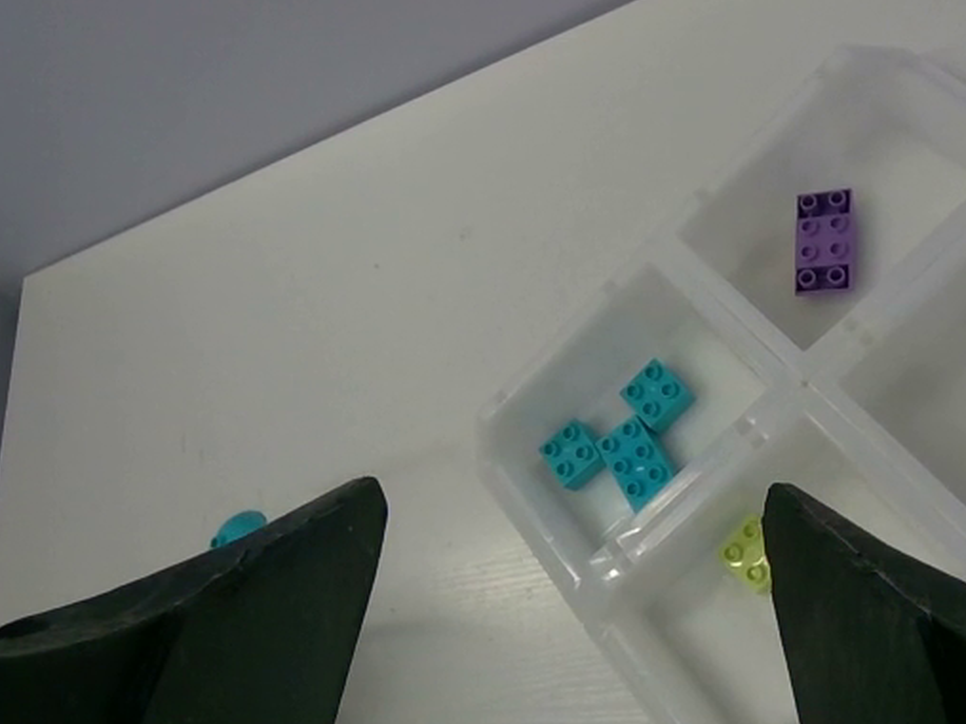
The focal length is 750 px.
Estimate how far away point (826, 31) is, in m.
0.477
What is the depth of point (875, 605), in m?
0.089
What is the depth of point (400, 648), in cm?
50.4
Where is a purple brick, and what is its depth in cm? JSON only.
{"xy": [824, 247], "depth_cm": 42.2}
